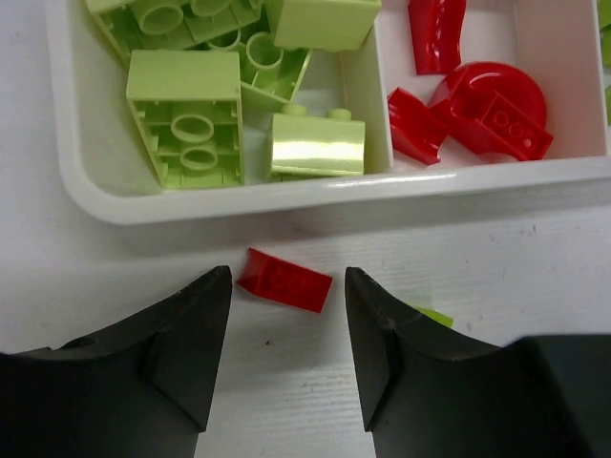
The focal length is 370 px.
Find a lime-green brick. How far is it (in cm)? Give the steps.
Location: (331, 26)
Endpoints: (270, 25), (371, 25)
Size in the image = 371 - 270 = 101 px
Physical size ≈ 3.3 cm
Depth = focal length · physical size / size in the image = 370 · 3.3 / 101 = 12.1 cm
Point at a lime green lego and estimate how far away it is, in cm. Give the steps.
Location: (183, 93)
Endpoints: (135, 120), (241, 118)
Size in the image = √((241 - 135)² + (120 - 118)²) = 106 px
Physical size ≈ 3.1 cm
Depth = focal length · physical size / size in the image = 370 · 3.1 / 106 = 10.8 cm
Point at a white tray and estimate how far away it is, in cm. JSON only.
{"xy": [109, 180], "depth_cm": 9.8}
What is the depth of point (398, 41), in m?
0.163
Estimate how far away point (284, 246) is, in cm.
15.9
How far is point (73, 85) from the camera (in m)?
0.087
